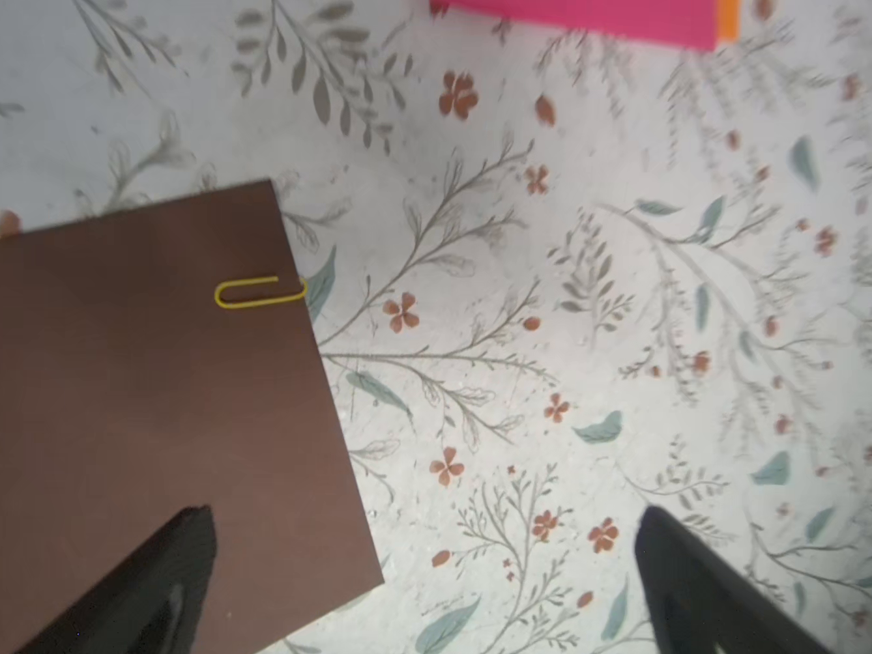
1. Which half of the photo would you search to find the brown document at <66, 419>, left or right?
left
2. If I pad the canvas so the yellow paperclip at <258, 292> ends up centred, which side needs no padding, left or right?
right
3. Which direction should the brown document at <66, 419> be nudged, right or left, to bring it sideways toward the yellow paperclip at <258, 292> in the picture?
right
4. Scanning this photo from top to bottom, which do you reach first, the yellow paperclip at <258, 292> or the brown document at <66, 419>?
the yellow paperclip
